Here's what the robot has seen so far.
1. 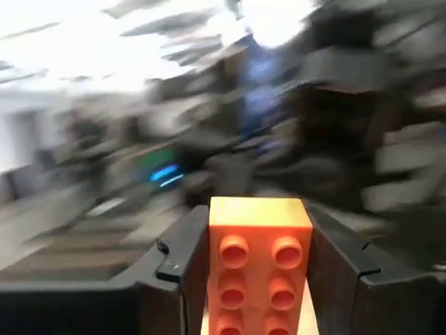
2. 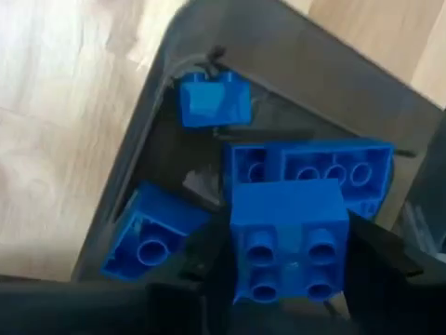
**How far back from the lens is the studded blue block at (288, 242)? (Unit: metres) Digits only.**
0.08

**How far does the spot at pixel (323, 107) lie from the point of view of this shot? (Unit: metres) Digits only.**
0.19

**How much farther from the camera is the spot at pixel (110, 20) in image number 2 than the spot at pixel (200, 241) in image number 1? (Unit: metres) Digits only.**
0.07

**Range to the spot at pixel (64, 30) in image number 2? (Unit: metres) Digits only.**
0.15

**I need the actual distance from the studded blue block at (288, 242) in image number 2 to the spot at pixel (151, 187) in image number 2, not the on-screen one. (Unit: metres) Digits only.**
0.10

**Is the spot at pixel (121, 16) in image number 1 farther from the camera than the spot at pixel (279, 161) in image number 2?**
yes

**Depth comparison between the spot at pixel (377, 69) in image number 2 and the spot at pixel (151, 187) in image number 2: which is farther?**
spot at pixel (377, 69) in image number 2

